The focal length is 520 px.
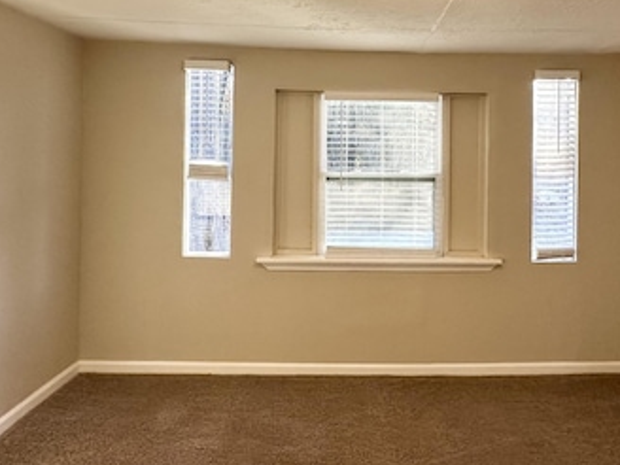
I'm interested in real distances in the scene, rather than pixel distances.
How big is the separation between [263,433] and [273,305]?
0.95 meters

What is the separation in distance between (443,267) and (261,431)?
158cm

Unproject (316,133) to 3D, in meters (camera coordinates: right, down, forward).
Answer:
(0.06, -0.72, 3.63)

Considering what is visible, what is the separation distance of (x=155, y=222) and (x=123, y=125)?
0.70m

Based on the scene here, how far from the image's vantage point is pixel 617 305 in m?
3.61

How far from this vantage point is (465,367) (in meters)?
3.72

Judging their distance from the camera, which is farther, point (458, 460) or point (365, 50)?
point (365, 50)

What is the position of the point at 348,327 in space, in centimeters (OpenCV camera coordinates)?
(29, 64, 376)

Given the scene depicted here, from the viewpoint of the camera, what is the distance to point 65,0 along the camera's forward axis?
2.59 meters

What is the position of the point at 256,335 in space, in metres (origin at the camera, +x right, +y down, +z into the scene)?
(-0.35, 0.68, 3.80)

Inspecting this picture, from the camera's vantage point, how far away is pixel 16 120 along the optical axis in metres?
2.92

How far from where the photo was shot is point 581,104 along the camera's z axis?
3.43 m

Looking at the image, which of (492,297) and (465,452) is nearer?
(465,452)

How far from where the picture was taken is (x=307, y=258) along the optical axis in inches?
146

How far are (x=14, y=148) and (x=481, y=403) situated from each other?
3087 millimetres

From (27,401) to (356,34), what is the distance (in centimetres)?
288

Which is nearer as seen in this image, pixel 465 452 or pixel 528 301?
pixel 465 452

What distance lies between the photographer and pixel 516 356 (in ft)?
12.2

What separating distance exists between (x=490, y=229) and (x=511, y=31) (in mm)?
1406

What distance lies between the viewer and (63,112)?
11.1ft

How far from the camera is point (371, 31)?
2898 millimetres
